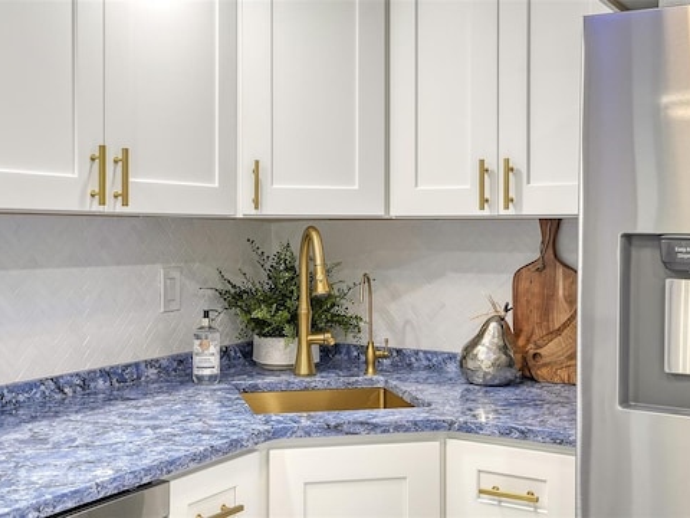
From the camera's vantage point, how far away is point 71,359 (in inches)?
89.8

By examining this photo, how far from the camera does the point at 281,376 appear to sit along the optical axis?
2.57 m

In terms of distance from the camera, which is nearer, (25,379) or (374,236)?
(25,379)

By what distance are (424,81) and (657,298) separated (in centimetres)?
104

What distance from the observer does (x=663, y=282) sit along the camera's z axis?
1.55 m

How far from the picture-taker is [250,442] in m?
1.90

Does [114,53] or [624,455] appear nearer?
[624,455]

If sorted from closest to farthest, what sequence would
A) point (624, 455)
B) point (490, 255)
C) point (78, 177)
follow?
point (624, 455), point (78, 177), point (490, 255)

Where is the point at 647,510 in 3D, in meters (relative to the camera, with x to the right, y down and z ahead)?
(0.52, 0.43, 1.56)

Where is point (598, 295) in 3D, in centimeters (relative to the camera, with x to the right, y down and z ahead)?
(45, 6, 159)

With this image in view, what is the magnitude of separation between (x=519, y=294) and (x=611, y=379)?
102cm

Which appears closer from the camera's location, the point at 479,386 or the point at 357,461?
the point at 357,461

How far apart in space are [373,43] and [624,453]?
4.29ft

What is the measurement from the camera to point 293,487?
2.00 m

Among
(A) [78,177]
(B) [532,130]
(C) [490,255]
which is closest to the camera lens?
(A) [78,177]

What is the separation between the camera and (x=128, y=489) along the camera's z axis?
1638 mm

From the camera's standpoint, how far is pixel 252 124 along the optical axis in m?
2.30

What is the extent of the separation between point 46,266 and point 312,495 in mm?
863

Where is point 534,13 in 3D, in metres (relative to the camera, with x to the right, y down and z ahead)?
(0.47, -0.61, 2.23)

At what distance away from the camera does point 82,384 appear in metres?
2.30

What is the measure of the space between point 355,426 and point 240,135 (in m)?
0.80

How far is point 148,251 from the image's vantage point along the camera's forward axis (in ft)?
8.25

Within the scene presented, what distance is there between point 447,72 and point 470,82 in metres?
0.07
